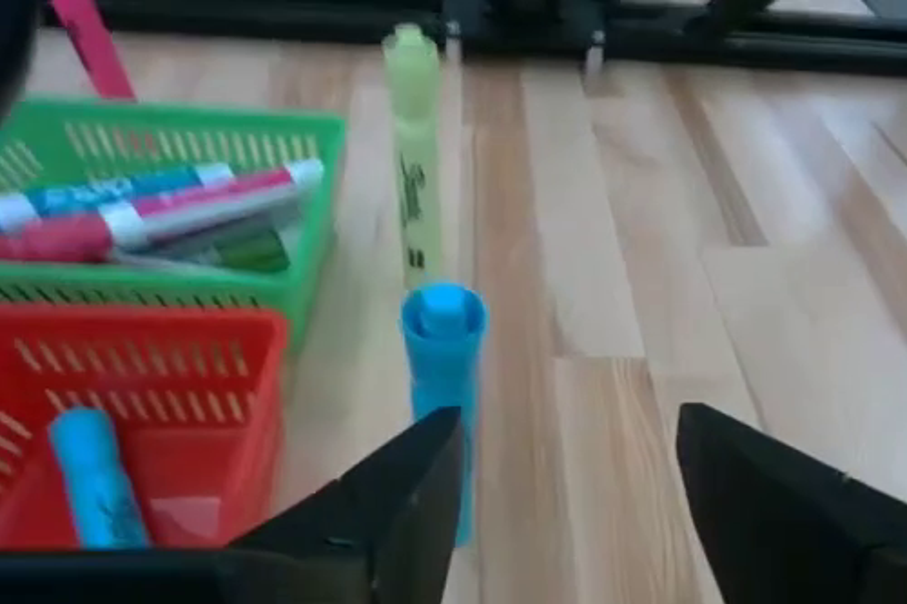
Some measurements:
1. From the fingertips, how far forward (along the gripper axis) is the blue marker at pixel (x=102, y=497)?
0.063 metres
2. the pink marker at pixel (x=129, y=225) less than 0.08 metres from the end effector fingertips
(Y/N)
N
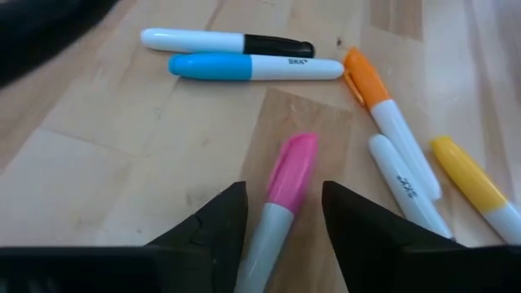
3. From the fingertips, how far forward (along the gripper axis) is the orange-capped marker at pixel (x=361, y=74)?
0.043 metres
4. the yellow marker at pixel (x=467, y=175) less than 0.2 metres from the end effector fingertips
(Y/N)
Y
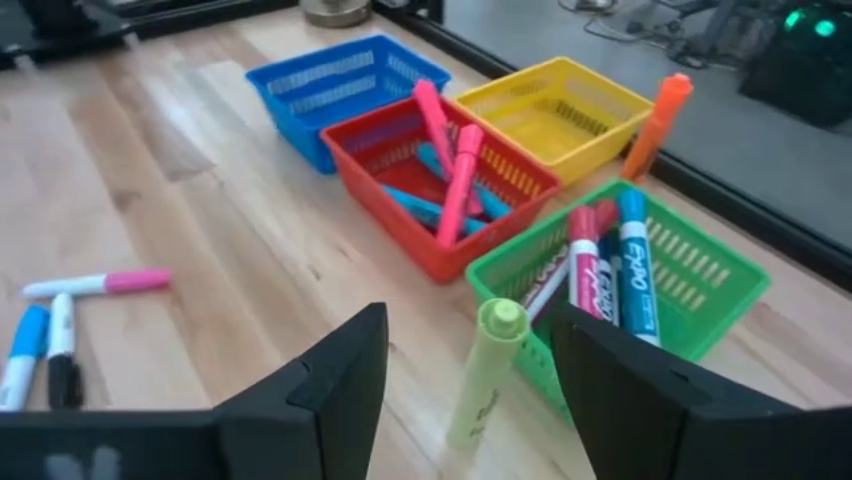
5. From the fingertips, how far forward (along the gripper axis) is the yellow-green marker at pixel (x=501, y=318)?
0.035 metres
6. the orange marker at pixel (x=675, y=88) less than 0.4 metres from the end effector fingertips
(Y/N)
Y
